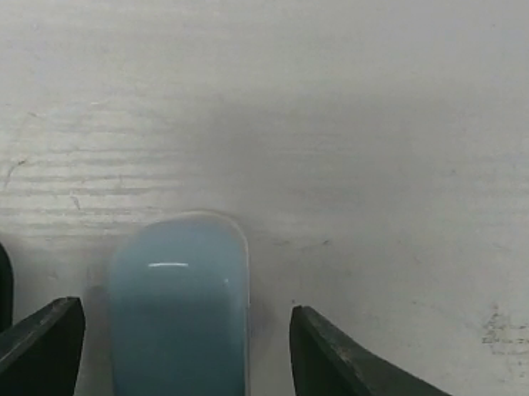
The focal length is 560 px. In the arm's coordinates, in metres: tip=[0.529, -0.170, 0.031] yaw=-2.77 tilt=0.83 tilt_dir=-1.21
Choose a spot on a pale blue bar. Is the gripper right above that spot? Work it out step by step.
Pale blue bar: at (177, 391)
Going straight down, the gripper lands at: (183, 317)
Offset right in the image: about 0.000 m
Offset up in the image: about -0.010 m
Image right, in the arm's axes = (cos(yaw), sin(yaw)) = (cos(-2.77), sin(-2.77)) = (-0.932, -0.363)
Image up, in the arm's axes = (-sin(yaw), cos(yaw)) = (0.363, -0.932)
Move = offset right * image right + offset up * image up = 0.000 * (-0.932, -0.363) + (-0.010) * (0.363, -0.932) = (-0.004, 0.009) m
New position = tip + move = (0.529, -0.170) + (-0.004, 0.009) = (0.525, -0.161) m
Length of the move = sqrt((-0.004)^2 + 0.009^2) = 0.010 m
Lined up (within 0.02 m)? 0.010 < 0.02, so yes
